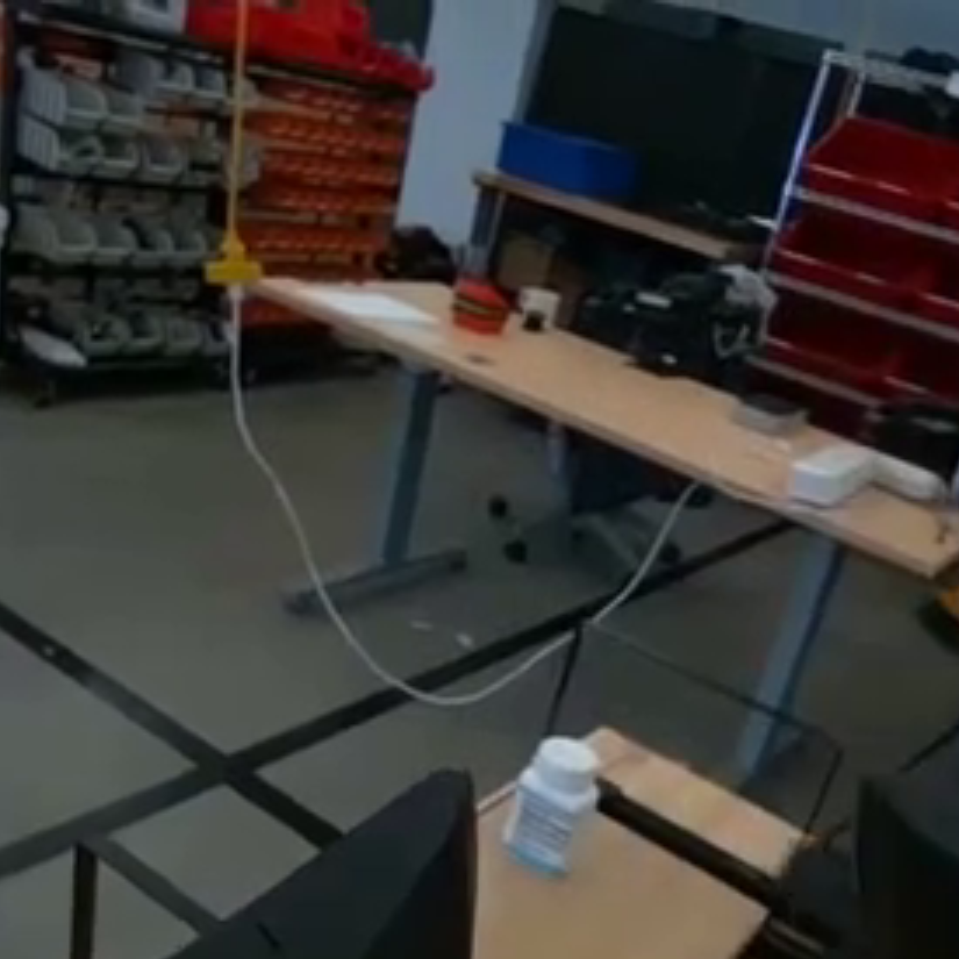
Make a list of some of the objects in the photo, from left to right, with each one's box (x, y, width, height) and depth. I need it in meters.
- blue storage bin: [499, 122, 139, 80]; 5.235 m
- white pill bottle: [502, 739, 98, 140]; 0.721 m
- red storage bin: [767, 293, 136, 101]; 4.959 m
- red storage bin: [774, 209, 168, 101]; 4.883 m

